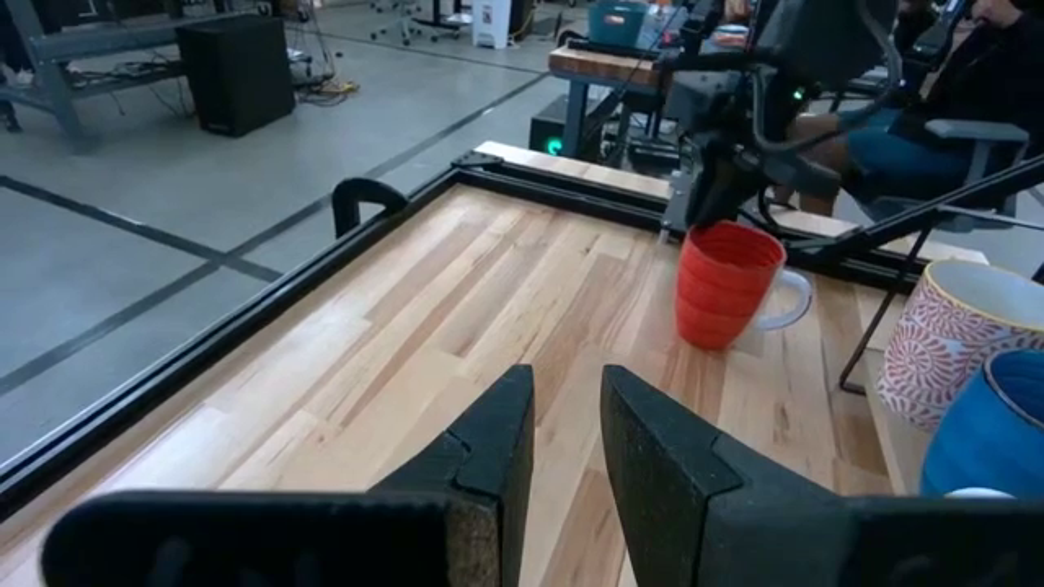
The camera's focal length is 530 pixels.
Prompt: If the image is given a quarter turn clockwise, would the patterned mug @ (973, 312) end up above or below the red mug @ (738, 243)?
Response: Below

Prompt: Reading the scene left to right like a line of text, which comes first, the patterned mug @ (973, 312) or the red mug @ (738, 243)?
Response: The red mug

Prompt: Suppose one were moved onto the camera's line of sight to the other, both keeping their distances. Which of the red mug @ (738, 243) or the blue mug @ (987, 442) would do the blocking?
Response: The blue mug

